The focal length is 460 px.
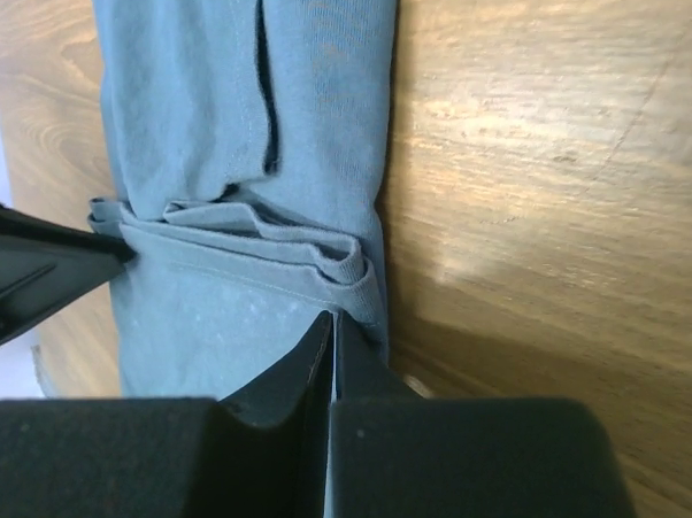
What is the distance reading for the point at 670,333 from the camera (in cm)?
8.8

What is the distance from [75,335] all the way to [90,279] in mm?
275

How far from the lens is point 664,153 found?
0.083m

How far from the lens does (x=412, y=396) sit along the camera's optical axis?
8.0cm

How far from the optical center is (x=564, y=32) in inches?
3.59

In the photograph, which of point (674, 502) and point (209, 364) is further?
point (209, 364)

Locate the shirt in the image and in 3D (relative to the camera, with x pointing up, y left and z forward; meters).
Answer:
[247, 110], at (0.053, 0.035, 0.162)

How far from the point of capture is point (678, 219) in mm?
83

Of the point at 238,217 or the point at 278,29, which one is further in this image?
the point at 238,217

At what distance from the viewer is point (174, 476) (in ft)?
0.102

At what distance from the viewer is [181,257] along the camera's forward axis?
225 millimetres

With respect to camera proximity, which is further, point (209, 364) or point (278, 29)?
point (209, 364)

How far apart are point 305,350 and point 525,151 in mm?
69

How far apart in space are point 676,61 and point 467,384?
0.088 m

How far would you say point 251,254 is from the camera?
178 millimetres

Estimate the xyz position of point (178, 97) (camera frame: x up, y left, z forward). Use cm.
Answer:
(6.9, 7.1, 19.4)

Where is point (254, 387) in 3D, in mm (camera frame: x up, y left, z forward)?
(-25, 17, 87)

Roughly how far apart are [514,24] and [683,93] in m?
0.037
